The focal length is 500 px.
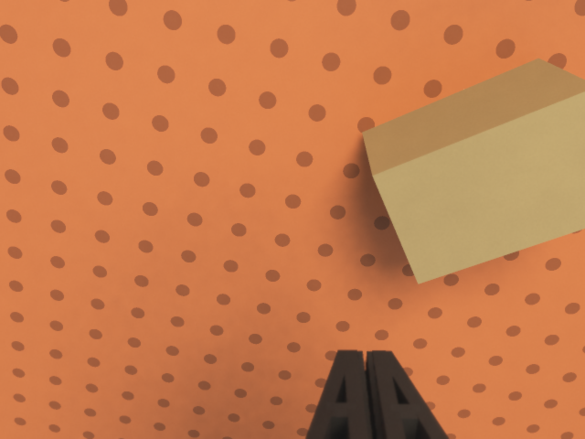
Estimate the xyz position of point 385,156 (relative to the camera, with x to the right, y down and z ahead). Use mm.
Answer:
(29, -20, 155)

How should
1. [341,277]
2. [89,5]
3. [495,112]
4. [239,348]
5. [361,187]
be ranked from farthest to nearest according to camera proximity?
1. [239,348]
2. [341,277]
3. [361,187]
4. [89,5]
5. [495,112]

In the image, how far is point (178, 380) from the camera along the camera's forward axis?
24.9 centimetres

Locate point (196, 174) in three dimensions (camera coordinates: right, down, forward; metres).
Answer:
(-0.038, -0.018, 0.195)

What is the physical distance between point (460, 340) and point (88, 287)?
17.2 cm

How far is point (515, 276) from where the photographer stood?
210mm

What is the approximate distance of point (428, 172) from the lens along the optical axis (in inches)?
5.76

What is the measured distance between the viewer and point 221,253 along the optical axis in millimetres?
212

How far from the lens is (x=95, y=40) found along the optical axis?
0.568ft

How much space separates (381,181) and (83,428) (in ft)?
0.734

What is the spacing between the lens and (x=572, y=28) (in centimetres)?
16.4

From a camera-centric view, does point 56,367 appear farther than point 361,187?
Yes

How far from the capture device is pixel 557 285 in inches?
8.33

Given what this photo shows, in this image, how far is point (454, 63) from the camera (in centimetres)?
17.1

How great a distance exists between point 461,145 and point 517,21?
0.183ft

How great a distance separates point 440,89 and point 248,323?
0.131 meters

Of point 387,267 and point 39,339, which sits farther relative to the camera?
point 39,339
